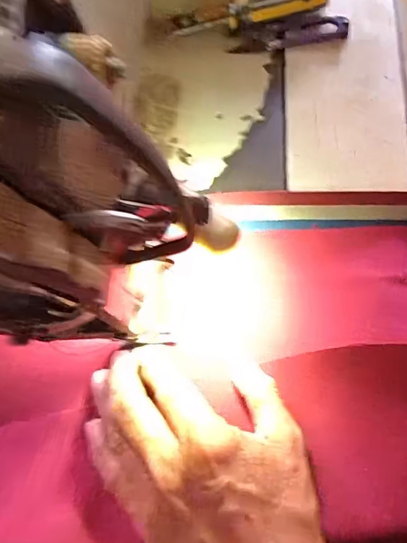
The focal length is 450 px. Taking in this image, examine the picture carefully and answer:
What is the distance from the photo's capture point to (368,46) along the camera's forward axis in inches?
12.94

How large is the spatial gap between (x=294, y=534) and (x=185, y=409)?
0.079 meters

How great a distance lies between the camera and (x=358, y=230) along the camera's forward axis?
0.286 m

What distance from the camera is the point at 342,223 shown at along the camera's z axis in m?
0.290

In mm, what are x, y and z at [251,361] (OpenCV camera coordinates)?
(32, 52, 278)

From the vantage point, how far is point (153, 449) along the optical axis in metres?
0.240

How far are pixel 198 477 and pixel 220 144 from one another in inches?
8.82

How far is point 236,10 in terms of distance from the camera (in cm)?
34.4

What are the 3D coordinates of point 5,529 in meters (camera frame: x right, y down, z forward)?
(-0.093, 0.126, 0.269)

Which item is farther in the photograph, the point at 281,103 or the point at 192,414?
the point at 281,103

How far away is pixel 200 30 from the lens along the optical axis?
0.362 meters

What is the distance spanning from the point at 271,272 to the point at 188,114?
0.148 m

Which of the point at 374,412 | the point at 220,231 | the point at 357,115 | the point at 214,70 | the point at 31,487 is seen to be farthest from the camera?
the point at 214,70

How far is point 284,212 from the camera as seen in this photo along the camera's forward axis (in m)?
0.299

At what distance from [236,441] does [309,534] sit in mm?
56

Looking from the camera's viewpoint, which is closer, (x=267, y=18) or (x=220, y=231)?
(x=220, y=231)

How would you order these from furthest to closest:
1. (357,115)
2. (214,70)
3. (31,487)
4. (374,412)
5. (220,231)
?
(214,70) > (357,115) > (31,487) > (374,412) > (220,231)

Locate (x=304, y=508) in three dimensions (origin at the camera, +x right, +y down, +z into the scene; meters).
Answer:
(0.052, 0.114, 0.227)

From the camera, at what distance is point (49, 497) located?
27.8 cm

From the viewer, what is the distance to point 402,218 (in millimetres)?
280

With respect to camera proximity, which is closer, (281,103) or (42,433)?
(42,433)

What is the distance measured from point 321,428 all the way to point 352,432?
0.71 inches

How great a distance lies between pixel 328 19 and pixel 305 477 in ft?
1.083
